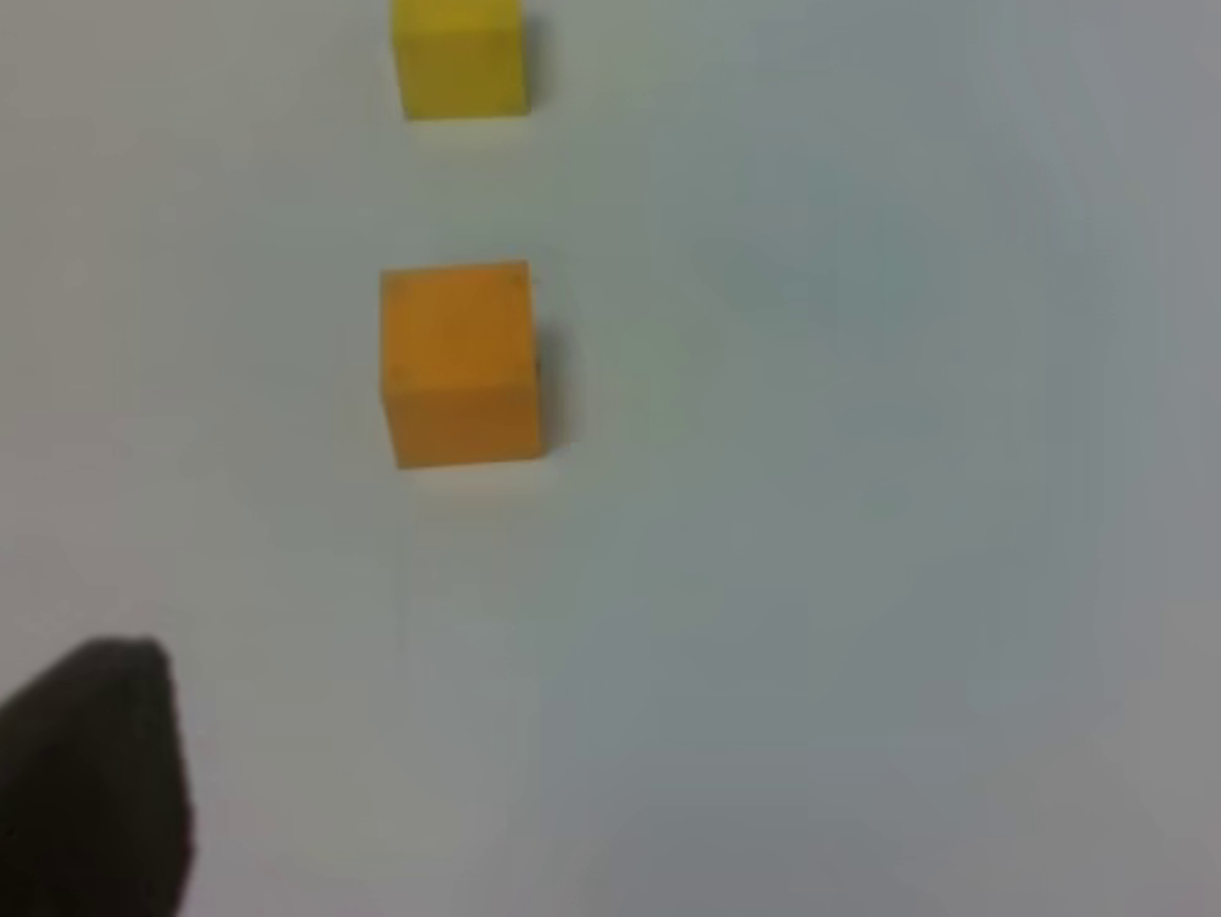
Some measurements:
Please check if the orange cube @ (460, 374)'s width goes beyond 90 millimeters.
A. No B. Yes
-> A. No
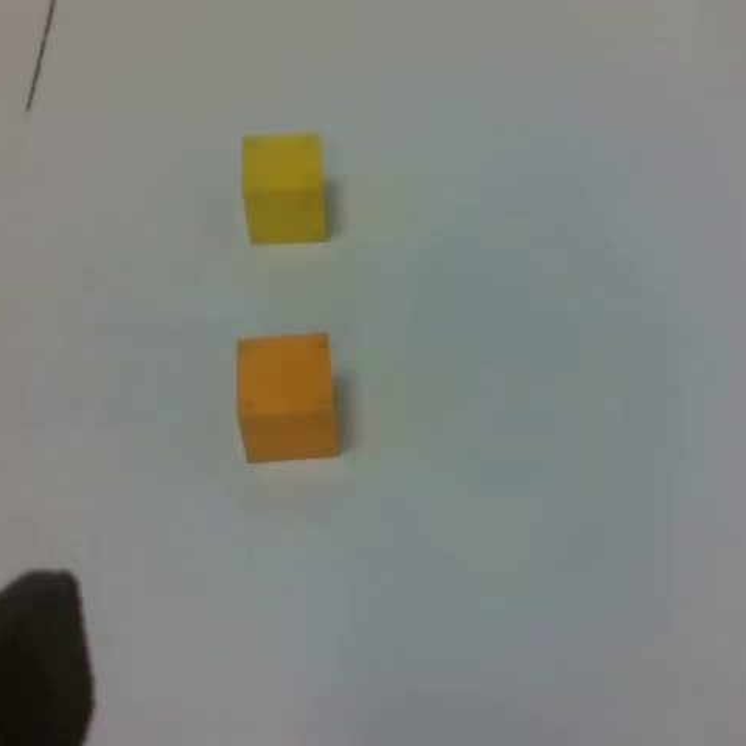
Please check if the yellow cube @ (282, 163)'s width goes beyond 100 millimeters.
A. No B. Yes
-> A. No
